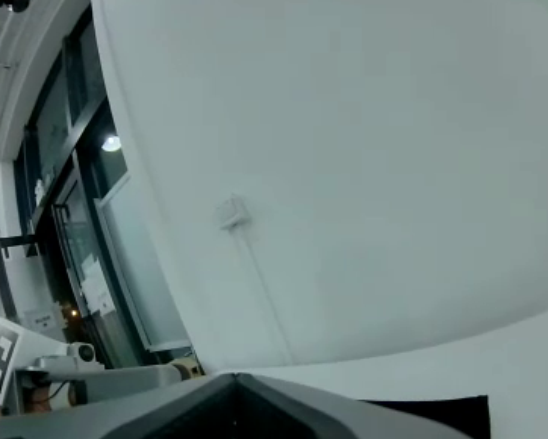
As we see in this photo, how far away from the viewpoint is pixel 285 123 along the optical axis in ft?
2.155

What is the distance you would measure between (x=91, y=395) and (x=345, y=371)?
1.747 feet

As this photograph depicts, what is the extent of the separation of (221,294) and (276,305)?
0.198 meters

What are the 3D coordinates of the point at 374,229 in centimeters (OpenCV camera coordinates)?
(25.5, 1.9, 57.0)

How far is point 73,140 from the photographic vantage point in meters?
1.537

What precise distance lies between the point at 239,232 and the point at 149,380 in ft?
1.977

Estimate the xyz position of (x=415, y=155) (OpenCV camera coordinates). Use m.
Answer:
(0.348, -0.167, 0.539)

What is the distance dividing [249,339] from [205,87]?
0.891 meters

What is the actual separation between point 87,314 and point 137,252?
1.122 metres

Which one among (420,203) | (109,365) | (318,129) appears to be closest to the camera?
(420,203)

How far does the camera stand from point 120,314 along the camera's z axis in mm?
1313

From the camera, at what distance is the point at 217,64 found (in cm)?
74.2

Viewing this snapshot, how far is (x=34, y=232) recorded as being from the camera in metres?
2.105

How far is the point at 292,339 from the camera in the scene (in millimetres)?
636

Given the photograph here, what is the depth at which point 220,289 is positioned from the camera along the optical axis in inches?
28.67

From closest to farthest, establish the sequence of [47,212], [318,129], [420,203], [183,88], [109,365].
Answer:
[420,203], [318,129], [183,88], [109,365], [47,212]

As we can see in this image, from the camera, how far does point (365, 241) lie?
0.576 metres

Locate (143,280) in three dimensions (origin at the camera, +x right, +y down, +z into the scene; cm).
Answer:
(-88.4, 39.3, 134.7)

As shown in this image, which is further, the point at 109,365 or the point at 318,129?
the point at 109,365

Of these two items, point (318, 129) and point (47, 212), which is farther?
point (47, 212)

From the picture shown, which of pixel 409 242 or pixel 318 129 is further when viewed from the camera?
pixel 318 129

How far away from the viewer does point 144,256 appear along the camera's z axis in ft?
4.368

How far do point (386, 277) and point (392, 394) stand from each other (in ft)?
0.942
